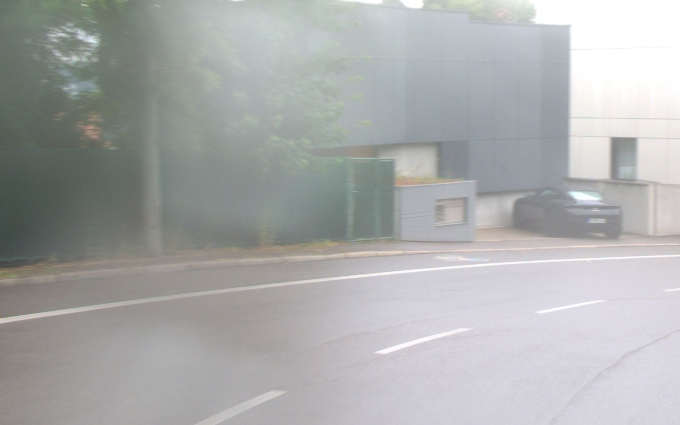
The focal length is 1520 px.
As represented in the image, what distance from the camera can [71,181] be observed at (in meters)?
23.5

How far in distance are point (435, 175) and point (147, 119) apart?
49.1ft

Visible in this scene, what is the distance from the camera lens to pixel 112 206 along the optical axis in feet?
80.3

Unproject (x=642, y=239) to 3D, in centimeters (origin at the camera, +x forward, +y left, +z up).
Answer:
(3842, -767, -67)

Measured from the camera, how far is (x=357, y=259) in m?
28.0

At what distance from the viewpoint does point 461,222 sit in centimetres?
3431

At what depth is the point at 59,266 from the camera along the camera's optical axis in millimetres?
22594

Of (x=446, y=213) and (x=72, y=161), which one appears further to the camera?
(x=446, y=213)

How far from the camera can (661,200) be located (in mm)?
40774

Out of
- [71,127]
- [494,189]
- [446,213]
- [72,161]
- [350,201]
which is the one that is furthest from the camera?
[494,189]

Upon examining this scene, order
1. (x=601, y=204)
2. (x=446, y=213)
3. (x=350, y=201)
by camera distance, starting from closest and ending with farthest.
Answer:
(x=350, y=201), (x=446, y=213), (x=601, y=204)

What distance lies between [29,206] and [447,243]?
1246cm

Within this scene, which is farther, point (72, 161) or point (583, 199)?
point (583, 199)

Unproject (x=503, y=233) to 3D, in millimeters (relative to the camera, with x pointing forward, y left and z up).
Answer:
(39551, -4271, -548)

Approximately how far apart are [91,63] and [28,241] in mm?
6683

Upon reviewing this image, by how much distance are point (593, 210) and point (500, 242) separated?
4604mm

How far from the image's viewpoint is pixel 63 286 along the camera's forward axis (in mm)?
20064

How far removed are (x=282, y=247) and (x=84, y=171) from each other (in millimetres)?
5777

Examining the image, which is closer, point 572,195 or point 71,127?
point 71,127

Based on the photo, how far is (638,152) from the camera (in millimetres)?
49828

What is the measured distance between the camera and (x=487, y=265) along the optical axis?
1110 inches

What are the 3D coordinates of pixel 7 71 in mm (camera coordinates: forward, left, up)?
(20984, 4599, 1932)

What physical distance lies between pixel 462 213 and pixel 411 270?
8931mm
